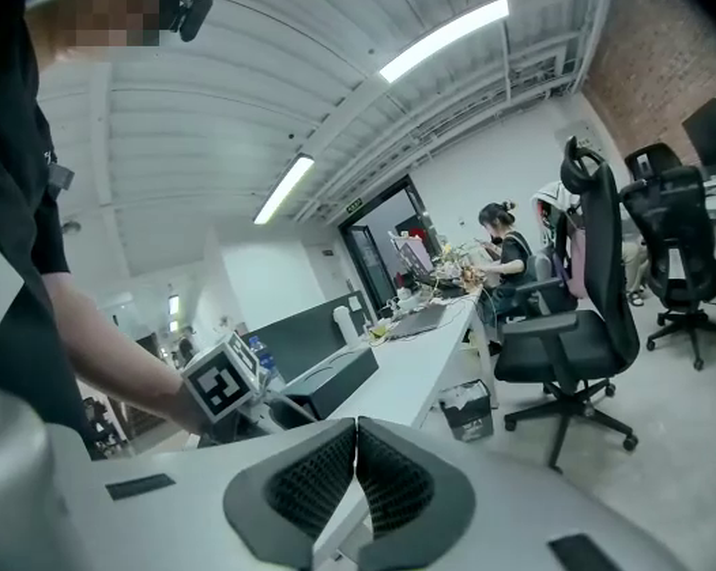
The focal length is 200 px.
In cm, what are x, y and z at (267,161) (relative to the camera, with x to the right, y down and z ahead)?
(-105.2, -149.4, 218.8)

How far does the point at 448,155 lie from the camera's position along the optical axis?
121.59 inches

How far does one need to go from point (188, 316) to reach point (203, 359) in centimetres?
416.7

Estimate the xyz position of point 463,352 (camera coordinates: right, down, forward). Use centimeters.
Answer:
(106.9, 65.8, 186.5)

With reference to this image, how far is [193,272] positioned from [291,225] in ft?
6.413

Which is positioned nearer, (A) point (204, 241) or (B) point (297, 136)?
(B) point (297, 136)

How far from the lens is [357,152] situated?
2773 millimetres

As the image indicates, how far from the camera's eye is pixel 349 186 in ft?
11.696

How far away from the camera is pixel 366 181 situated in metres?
3.614

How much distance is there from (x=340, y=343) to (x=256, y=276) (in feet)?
7.465

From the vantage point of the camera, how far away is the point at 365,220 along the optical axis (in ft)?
15.041

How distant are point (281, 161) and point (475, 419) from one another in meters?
3.056

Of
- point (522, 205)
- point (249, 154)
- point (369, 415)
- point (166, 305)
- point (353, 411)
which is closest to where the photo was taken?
point (369, 415)

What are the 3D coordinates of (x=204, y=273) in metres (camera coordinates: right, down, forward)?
(-2.509, -0.254, 2.961)

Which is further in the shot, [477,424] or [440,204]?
[440,204]

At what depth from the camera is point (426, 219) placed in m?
3.564

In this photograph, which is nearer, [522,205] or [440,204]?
[522,205]

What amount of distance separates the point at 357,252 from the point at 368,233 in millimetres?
591

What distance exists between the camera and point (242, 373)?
18.4cm

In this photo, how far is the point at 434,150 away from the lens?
10.232 ft

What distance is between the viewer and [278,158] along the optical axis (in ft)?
7.339

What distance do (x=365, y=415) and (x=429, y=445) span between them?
335mm

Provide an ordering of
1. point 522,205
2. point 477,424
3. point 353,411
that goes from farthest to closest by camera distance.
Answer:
1. point 522,205
2. point 477,424
3. point 353,411
